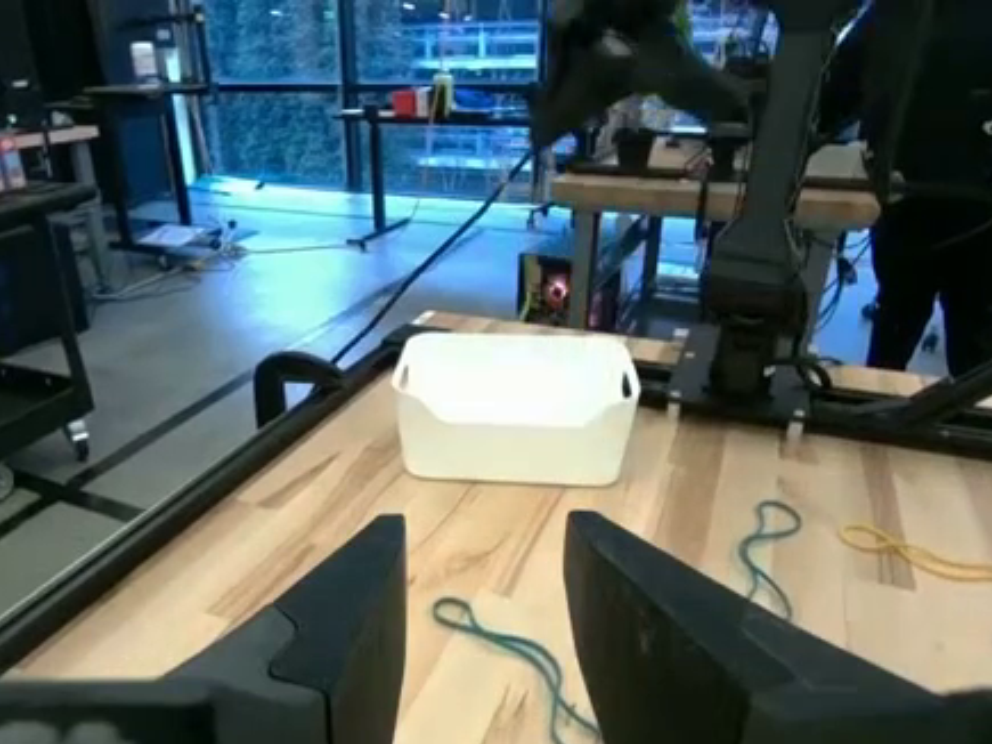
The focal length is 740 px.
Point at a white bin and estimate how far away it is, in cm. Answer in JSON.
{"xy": [518, 402], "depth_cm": 65.7}
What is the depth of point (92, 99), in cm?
379.0
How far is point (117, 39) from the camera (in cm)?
392.5
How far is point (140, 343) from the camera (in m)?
3.228
